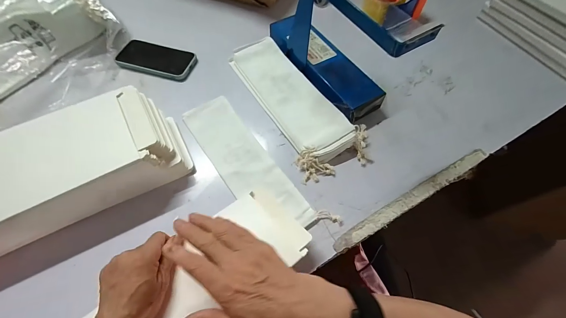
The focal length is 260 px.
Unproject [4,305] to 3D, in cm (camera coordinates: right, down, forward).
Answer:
(-35.8, 18.8, 32.9)

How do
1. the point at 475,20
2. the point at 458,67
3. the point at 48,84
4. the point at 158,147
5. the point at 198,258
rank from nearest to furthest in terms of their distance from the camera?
the point at 198,258, the point at 158,147, the point at 48,84, the point at 458,67, the point at 475,20

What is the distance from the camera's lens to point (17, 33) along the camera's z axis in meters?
0.490

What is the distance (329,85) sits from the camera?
478 millimetres

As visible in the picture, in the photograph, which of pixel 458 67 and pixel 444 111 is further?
pixel 458 67

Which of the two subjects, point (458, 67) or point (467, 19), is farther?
point (467, 19)

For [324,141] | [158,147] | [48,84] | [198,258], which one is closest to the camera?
[198,258]

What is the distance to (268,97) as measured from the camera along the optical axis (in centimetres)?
50.1

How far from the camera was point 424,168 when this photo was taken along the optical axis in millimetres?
439

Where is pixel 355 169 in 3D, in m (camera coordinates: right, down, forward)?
(0.125, 0.018, 0.441)

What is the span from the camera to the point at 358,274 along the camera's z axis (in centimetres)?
49.5

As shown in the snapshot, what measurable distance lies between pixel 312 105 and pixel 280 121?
0.216 feet

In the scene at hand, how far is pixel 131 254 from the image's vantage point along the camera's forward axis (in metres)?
0.284

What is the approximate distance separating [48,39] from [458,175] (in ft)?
2.739

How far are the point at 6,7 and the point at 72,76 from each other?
0.493 ft

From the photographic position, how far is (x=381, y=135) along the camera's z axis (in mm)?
474

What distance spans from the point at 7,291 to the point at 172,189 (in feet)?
0.765

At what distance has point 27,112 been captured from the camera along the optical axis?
48.4 centimetres

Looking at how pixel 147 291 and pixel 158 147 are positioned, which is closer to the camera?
pixel 147 291

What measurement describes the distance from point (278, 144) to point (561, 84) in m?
0.623

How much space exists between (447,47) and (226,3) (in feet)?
1.829

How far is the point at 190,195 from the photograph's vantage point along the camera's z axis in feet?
1.332

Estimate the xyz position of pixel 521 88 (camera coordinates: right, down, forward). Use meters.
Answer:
(0.489, -0.145, 0.524)
